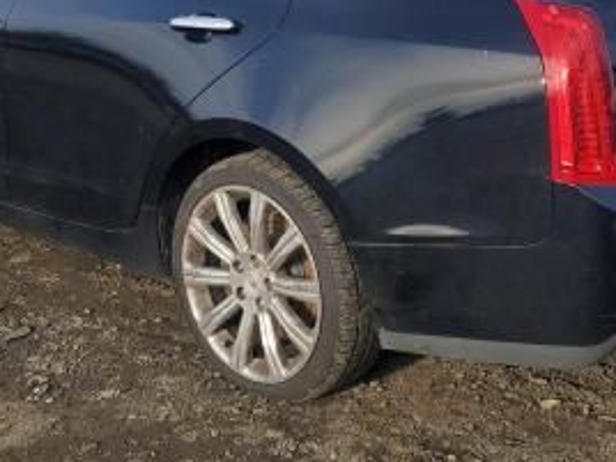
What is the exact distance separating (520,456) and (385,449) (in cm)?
36

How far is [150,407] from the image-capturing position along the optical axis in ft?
11.6

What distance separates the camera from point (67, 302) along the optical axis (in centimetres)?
434

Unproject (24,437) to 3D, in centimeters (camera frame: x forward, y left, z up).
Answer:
(338, 79, -57)

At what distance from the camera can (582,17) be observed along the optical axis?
2831mm

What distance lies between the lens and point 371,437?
334 cm

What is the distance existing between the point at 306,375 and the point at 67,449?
684 mm

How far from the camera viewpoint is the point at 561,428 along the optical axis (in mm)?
3374

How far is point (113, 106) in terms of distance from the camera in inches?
147

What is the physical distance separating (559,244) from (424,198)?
37cm

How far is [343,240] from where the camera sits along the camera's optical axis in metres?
3.22

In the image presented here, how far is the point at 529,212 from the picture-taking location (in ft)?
9.53

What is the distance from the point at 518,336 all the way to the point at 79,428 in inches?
50.0

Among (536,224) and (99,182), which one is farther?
(99,182)

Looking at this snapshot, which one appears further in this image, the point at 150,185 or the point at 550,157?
the point at 150,185

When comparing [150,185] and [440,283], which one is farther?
[150,185]

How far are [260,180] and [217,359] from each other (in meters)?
0.64

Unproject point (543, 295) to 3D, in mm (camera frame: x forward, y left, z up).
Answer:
(2943, -578, -157)

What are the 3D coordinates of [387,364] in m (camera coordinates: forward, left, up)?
(3.78, -0.25, -0.42)

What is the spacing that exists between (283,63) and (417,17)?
415 millimetres

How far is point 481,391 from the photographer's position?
361 cm
